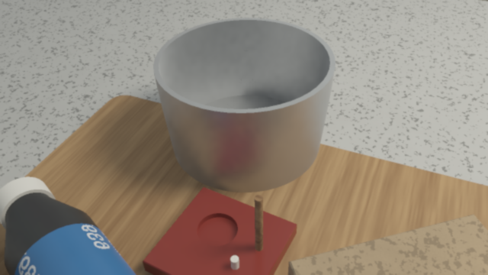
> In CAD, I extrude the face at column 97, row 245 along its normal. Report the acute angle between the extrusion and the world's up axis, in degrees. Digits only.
40
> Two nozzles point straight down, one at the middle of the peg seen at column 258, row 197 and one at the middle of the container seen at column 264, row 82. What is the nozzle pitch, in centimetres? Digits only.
10.4
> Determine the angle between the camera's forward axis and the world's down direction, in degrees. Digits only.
49
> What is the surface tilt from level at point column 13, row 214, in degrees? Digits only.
37
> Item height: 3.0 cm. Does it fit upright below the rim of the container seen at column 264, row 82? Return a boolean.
True
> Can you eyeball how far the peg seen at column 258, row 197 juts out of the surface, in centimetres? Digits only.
4.1
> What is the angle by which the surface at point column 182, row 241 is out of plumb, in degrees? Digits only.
90
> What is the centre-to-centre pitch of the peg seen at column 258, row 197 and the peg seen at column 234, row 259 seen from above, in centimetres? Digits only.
1.7
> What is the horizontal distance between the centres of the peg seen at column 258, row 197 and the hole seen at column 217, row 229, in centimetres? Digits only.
2.7
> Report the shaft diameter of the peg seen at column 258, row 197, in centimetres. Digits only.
0.4
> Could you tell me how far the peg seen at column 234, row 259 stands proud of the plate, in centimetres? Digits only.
0.7
